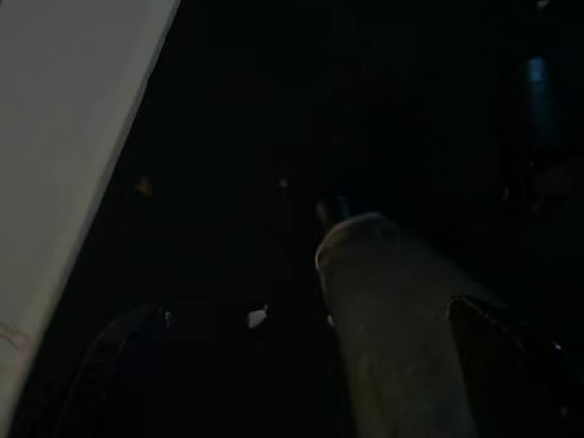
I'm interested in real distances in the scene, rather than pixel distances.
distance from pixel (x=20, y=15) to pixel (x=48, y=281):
35.7 centimeters
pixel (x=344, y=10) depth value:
62.6 centimeters
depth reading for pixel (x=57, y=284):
67.8 centimeters
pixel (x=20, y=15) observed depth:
64.4 centimeters
